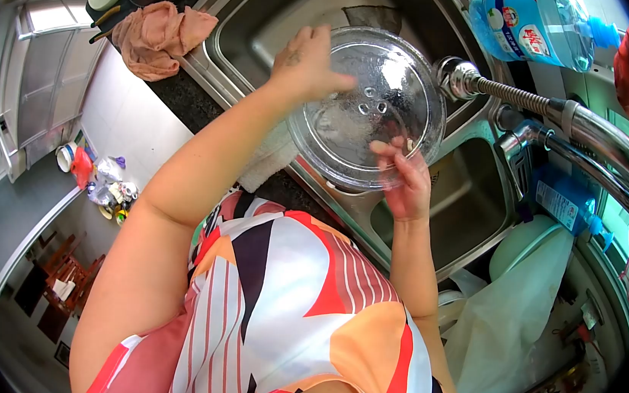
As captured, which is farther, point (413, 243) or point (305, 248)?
point (413, 243)

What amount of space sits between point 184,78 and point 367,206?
39.4 centimetres

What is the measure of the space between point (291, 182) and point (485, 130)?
1.226 feet

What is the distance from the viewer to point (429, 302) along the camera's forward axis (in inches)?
12.83

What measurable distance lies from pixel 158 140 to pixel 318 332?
61.84 inches

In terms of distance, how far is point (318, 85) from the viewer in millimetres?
233

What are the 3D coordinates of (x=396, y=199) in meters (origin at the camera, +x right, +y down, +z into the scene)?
(0.123, 0.005, 0.340)

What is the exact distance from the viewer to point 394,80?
0.294 m

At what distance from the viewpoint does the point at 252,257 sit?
0.592 feet

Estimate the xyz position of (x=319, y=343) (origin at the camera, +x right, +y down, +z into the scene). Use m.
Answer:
(0.005, 0.116, 0.158)

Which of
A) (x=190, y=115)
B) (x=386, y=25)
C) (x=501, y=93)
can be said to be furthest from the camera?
(x=386, y=25)

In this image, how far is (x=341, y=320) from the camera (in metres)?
0.173

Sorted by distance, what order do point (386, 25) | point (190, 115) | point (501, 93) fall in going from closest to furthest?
point (501, 93) → point (190, 115) → point (386, 25)

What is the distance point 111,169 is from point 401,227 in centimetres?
188.3

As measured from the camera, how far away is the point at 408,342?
19.3 cm

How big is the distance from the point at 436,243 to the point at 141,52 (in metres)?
0.802

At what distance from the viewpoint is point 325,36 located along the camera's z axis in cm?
23.5

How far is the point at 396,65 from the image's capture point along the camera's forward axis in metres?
0.291

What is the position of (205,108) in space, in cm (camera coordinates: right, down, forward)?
(-17.5, -14.0, 32.8)

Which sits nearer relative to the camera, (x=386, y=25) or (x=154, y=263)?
(x=154, y=263)

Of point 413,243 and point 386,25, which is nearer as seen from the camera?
point 413,243

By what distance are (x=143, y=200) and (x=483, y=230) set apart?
72.6 cm

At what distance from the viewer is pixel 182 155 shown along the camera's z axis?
21.6 centimetres
